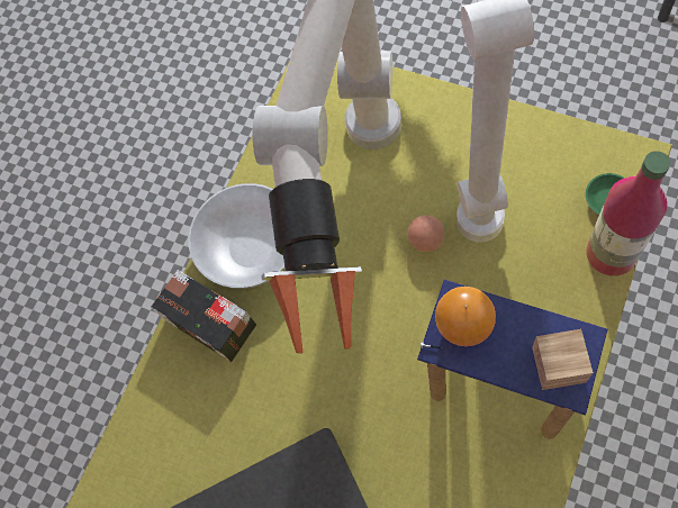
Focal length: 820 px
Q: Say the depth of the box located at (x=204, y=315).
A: The depth is 1.22m.
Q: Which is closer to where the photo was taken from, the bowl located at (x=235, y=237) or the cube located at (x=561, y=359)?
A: Should be the cube.
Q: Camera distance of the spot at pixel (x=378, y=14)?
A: It's roughly 2.32m from the lens.
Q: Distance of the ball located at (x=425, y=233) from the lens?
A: That's 1.24m.
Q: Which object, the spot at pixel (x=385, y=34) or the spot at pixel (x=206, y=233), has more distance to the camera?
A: The spot at pixel (x=385, y=34), I'd say.
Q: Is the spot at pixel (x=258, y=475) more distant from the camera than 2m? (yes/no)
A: no
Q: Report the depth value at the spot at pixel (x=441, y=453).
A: Depth: 1.18m.
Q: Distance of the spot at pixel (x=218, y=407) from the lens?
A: It's 1.24m away.
